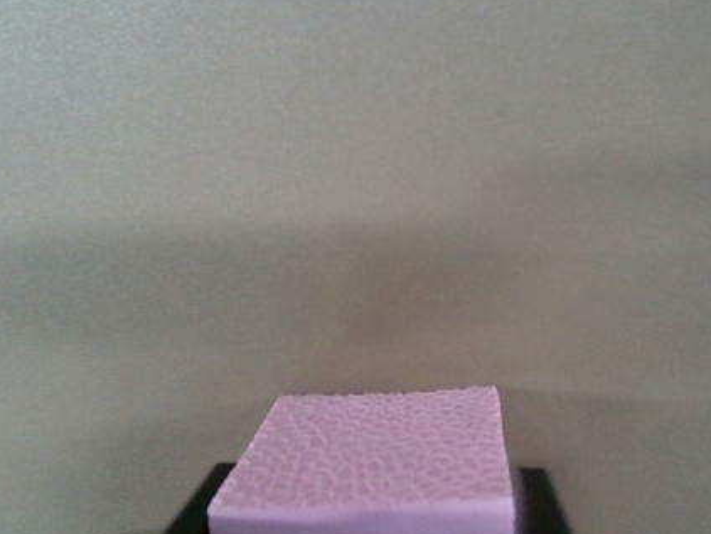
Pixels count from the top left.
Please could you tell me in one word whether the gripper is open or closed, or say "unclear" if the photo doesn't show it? Unclear
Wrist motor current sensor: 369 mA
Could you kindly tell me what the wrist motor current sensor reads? It reads 369 mA.
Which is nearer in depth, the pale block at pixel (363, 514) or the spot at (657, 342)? The pale block at pixel (363, 514).
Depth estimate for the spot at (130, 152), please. Roughly 16.4 centimetres.
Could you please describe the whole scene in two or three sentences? A pinkish-purple block or pad with a textured, pebbled top face is at the bottom of the view, with dark parts visible on either side of it. Behind it is a plain grey-beige surface with soft, blurry shadows. No other distinct objects can be seen.
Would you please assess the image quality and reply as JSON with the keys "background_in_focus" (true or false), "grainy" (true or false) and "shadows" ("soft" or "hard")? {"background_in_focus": false, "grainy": true, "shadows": "soft"}
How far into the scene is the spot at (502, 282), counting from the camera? Roughly 15.5 centimetres.
